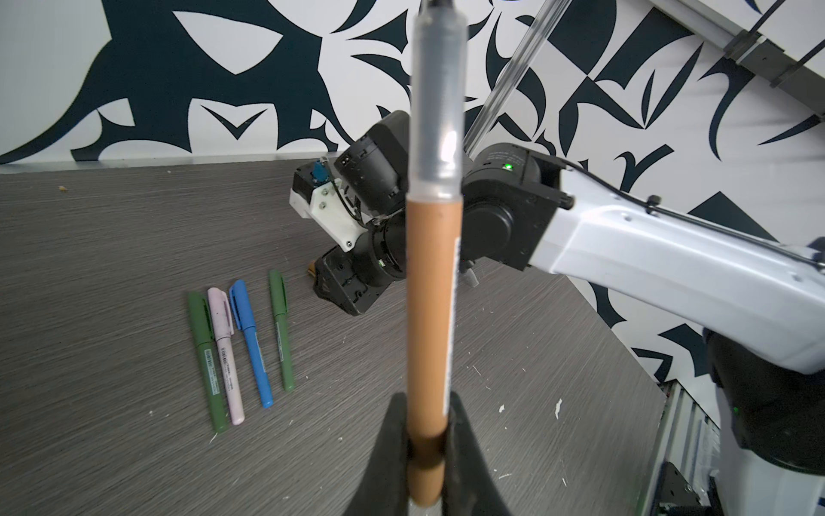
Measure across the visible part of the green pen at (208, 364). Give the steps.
Physical size ≈ 14.0 cm
Opposite edges: (194, 292), (222, 431)
Size in the image = √((222 - 194)² + (431 - 292)²) = 142 px
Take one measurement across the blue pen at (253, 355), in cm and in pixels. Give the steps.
Physical size ≈ 13.5 cm
Opposite edges: (235, 283), (266, 407)
Size in the image = √((266 - 235)² + (407 - 283)²) = 128 px
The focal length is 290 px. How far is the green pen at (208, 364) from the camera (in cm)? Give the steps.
Depth = focal length × physical size / size in the image = 290 × 14.0 / 142 = 28.6 cm
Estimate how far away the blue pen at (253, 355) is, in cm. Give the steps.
Depth = focal length × physical size / size in the image = 290 × 13.5 / 128 = 30.6 cm
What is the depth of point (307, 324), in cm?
35.8
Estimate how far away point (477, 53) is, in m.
0.63
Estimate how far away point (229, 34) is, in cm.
36.6
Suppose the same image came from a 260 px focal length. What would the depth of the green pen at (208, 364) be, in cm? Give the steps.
Depth = focal length × physical size / size in the image = 260 × 14.0 / 142 = 25.6 cm
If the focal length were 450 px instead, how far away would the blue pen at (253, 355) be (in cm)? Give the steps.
Depth = focal length × physical size / size in the image = 450 × 13.5 / 128 = 47.5 cm
